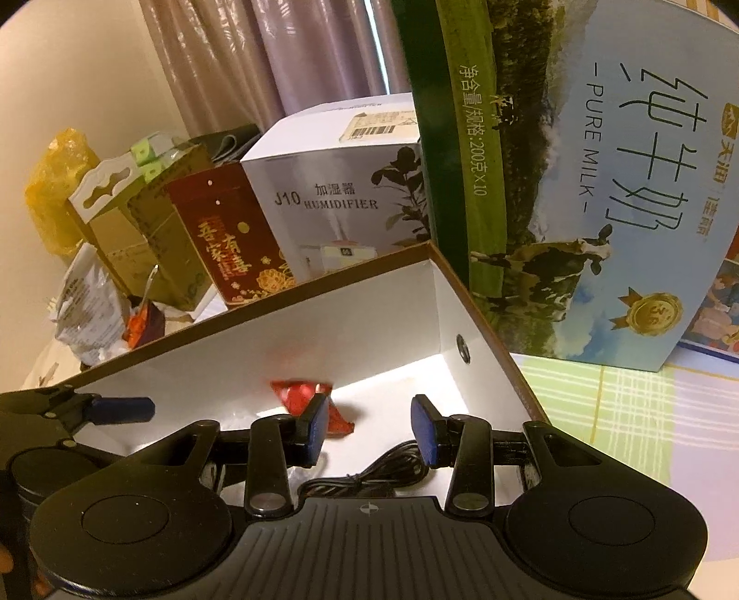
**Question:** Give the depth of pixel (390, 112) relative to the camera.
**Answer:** Depth: 19.7 centimeters.

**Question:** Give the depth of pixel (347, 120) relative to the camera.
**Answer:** Depth: 20.7 centimeters.

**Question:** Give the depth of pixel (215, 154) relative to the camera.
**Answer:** Depth: 103.3 centimeters.

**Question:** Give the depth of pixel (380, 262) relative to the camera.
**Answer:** Depth: 20.6 centimeters.

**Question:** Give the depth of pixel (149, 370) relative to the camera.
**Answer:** Depth: 21.7 centimeters.

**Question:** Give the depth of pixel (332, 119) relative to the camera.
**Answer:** Depth: 21.6 centimeters.

